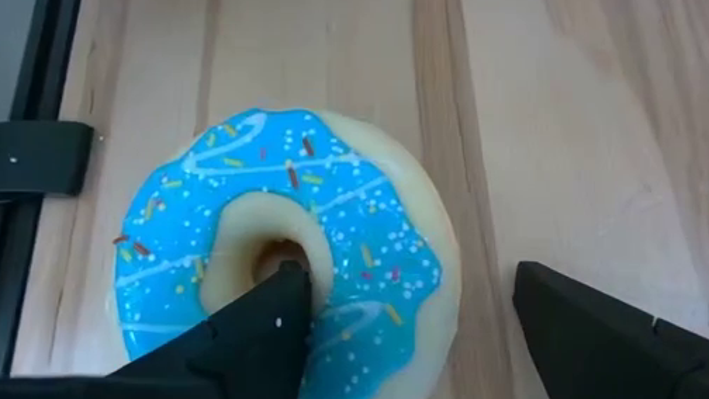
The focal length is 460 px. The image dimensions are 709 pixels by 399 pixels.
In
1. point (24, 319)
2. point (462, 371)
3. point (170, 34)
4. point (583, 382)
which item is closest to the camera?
point (583, 382)

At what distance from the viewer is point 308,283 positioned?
0.093 metres

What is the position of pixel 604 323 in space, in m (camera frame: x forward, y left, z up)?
(0.071, -0.040, -0.020)

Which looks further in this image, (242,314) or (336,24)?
(336,24)

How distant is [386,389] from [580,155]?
0.235 feet

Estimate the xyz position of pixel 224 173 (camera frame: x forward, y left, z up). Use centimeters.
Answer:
(9.7, 2.7, 0.5)

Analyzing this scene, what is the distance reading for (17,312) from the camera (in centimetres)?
13.2

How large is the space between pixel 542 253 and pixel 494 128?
1.33 inches

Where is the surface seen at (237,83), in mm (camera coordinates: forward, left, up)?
(139, 35, 35)

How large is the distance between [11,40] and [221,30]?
82 mm

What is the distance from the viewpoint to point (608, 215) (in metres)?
0.103

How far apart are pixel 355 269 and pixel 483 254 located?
0.036m

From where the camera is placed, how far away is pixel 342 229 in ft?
0.291

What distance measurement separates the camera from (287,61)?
13.7cm

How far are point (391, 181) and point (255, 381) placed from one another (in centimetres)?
4.4

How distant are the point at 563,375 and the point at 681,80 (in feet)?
0.258

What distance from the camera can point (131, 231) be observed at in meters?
0.098

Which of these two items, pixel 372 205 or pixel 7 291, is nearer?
pixel 372 205

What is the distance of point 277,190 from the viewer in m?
0.093

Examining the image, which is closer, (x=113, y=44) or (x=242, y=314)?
(x=242, y=314)

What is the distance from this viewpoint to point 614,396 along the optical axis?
69 mm

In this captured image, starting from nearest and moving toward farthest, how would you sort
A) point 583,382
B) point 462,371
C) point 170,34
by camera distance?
1. point 583,382
2. point 462,371
3. point 170,34

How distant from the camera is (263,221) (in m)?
0.094
